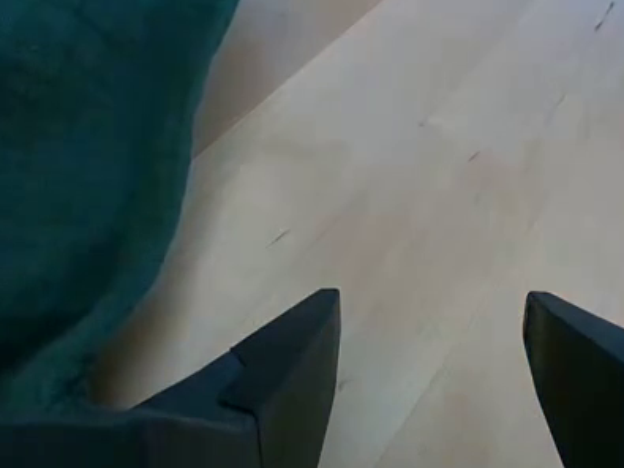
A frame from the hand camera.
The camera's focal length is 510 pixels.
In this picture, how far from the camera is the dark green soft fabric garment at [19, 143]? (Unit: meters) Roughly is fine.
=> 0.11 m.
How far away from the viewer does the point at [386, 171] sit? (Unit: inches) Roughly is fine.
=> 6 in.
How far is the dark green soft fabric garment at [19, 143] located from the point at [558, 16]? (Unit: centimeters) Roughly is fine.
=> 20 cm.
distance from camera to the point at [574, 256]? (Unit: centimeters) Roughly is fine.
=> 15 cm.
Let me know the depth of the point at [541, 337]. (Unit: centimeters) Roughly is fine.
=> 9 cm.
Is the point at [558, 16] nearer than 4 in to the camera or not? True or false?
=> False.
